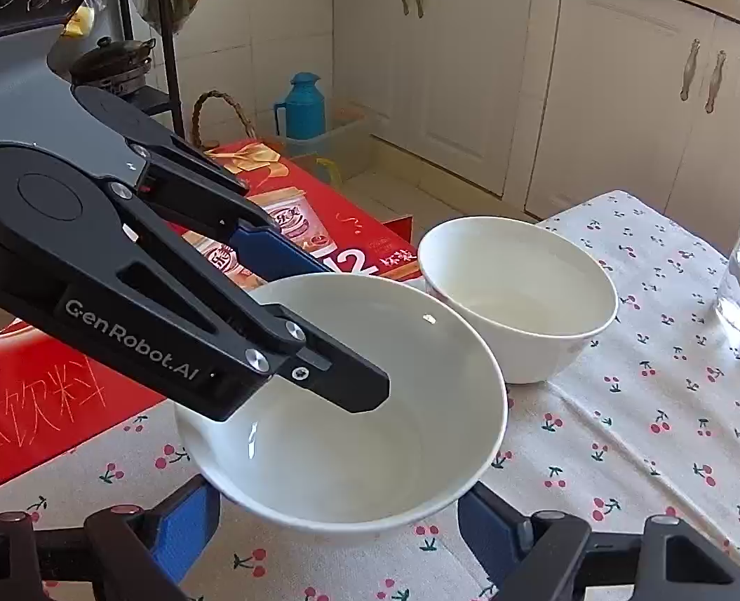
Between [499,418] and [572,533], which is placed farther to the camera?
[499,418]

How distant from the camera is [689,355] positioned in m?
0.31

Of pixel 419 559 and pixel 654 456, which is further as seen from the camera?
pixel 654 456

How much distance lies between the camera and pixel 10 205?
0.08 m

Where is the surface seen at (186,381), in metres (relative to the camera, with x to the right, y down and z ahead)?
(-0.039, 0.016, 0.104)

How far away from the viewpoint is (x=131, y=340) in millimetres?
95

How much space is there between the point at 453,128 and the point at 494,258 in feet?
4.15

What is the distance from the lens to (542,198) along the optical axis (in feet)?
4.34

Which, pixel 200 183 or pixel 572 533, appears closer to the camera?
pixel 572 533

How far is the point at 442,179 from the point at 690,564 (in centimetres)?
157.3

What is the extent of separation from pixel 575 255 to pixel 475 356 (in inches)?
6.65

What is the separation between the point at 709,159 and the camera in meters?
0.91

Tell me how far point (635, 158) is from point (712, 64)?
0.31 meters

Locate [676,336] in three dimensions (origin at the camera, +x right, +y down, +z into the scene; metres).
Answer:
(0.218, 0.019, 0.325)

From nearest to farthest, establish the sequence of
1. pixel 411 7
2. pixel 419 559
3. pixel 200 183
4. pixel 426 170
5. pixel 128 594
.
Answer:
pixel 128 594, pixel 200 183, pixel 419 559, pixel 411 7, pixel 426 170

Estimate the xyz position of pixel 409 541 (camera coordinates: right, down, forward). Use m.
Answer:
(0.018, 0.102, 0.207)

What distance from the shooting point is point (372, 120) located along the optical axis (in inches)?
66.92

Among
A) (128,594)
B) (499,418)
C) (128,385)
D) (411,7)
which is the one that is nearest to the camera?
(128,594)

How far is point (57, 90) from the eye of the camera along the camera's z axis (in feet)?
0.45

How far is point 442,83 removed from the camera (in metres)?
1.42

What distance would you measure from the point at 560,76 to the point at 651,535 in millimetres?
1269

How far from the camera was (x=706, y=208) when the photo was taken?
96.1 cm

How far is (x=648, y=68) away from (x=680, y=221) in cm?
34.9
